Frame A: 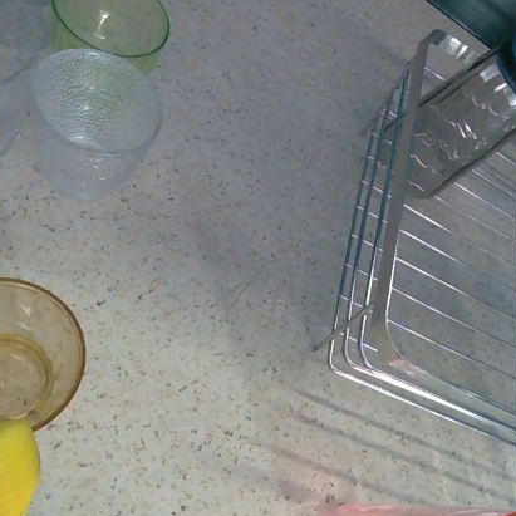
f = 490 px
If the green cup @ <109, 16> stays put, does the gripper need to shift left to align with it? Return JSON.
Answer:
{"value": true}
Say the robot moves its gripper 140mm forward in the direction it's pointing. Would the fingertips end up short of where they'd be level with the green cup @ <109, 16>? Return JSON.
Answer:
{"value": true}
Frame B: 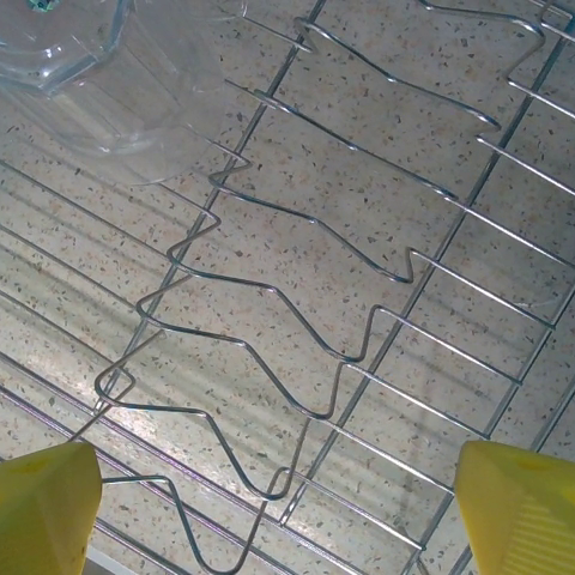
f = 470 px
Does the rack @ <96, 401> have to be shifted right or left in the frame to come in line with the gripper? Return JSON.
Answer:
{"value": "right"}
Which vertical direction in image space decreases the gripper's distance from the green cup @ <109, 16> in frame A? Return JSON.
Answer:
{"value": "up"}
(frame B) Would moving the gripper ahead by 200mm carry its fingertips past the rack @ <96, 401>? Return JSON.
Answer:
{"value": true}
